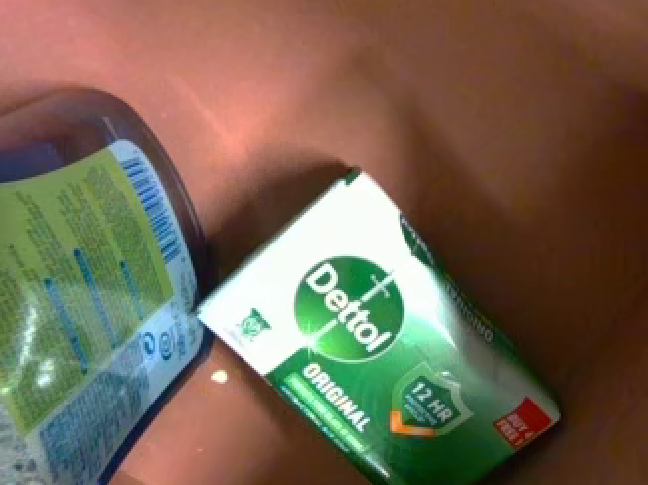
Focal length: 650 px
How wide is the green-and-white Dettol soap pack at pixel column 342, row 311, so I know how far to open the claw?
5.2 centimeters or so.

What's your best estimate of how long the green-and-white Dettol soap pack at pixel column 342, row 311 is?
8.6 centimeters end to end.

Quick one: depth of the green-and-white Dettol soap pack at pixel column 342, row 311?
About 16.3 centimeters from the camera.

